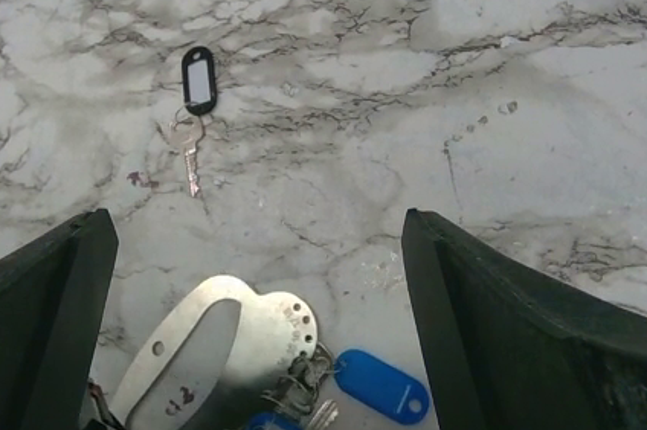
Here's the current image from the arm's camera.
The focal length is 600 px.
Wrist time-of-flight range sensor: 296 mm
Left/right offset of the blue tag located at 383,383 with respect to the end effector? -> Right 57 millimeters.
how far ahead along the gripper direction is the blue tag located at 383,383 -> 19 millimeters.
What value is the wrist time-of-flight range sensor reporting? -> The wrist time-of-flight range sensor is reporting 296 mm.
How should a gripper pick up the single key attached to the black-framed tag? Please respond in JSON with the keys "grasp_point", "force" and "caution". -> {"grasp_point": "the flat body of the tag", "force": "light but firm", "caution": "Lift slowly, as the key may swing freely from its ring."}
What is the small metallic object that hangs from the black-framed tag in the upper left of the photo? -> A key
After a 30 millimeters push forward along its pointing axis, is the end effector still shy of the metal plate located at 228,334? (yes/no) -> Yes.
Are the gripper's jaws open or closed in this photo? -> The gripper's jaws are open.
